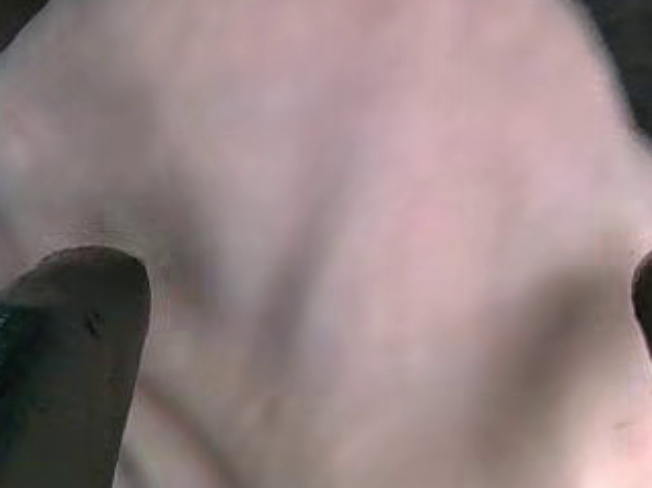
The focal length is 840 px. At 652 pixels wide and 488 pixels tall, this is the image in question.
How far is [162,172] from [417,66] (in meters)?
0.035

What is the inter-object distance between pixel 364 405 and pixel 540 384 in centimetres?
2.5

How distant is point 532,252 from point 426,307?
17 mm

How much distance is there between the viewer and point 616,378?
0.114 m

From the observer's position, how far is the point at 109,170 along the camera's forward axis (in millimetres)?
112

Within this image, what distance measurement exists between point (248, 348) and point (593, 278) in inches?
1.87

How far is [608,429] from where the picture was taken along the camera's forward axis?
4.51 inches

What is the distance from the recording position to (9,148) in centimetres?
11.8

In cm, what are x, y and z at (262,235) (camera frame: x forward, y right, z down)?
(10.5, -0.8, -0.1)

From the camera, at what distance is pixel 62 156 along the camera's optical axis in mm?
115

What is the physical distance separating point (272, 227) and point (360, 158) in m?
0.014

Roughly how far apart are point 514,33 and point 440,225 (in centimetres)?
2.8

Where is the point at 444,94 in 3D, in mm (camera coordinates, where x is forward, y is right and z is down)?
(105, 15, -19)

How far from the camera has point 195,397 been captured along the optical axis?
0.113m

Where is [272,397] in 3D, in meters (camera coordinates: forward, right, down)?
(0.108, -0.007, 0.020)

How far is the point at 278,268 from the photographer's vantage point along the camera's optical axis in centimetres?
10.5

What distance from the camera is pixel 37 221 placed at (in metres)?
0.120

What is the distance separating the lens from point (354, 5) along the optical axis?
10.2 cm
